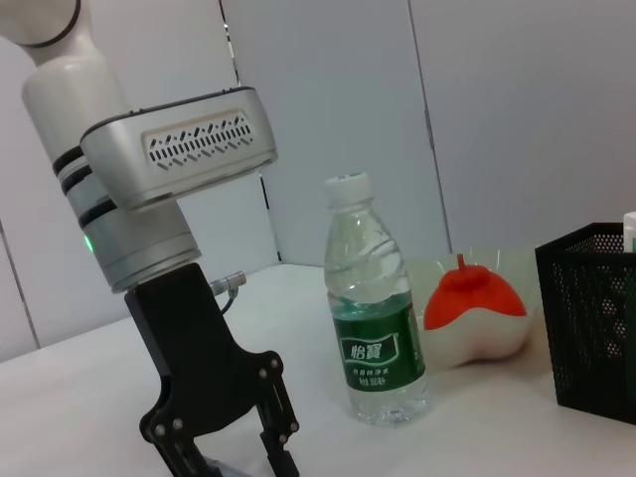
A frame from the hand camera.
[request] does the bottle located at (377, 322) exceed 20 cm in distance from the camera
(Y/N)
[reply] Y
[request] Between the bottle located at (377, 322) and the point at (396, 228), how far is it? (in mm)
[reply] approximately 403 mm
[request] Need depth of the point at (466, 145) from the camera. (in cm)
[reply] approximately 67.1 cm
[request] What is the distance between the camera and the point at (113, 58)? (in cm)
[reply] approximately 87.9 cm
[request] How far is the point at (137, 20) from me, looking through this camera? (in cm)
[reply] approximately 89.6 cm
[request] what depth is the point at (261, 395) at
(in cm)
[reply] approximately 34.2 cm
